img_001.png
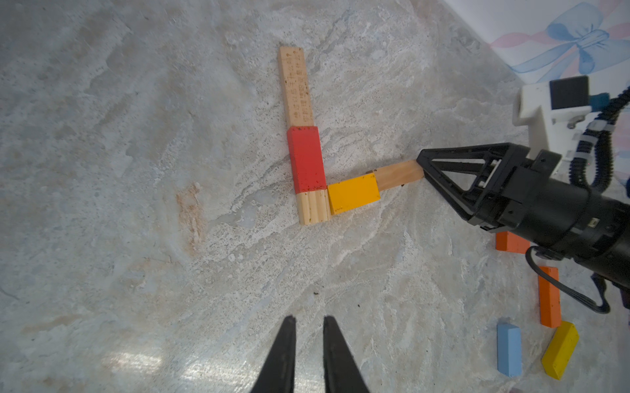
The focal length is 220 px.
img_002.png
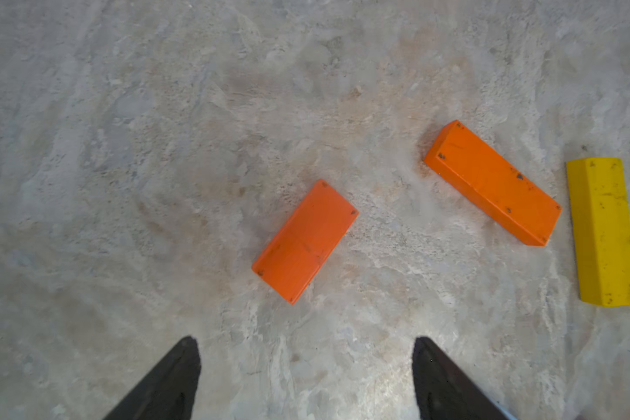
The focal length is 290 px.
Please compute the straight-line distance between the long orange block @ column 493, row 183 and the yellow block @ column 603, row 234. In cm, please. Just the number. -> 8.6
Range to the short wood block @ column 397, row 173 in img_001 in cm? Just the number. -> 25.8
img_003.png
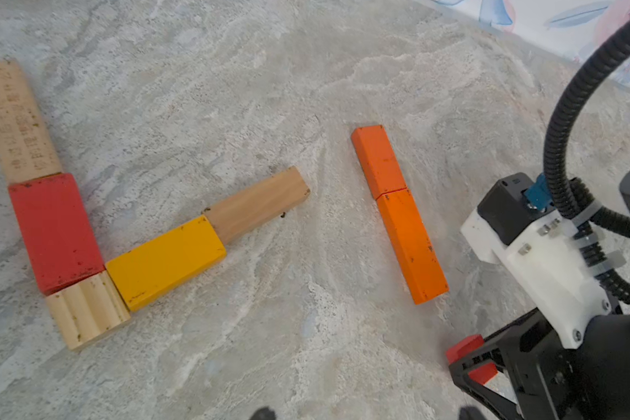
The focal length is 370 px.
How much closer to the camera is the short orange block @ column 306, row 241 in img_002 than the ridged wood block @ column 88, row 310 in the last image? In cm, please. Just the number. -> 3.9
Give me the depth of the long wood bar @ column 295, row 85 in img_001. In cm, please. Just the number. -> 21.5
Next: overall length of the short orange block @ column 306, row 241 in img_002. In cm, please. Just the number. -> 6.0
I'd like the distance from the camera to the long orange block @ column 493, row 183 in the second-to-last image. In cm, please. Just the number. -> 18.5
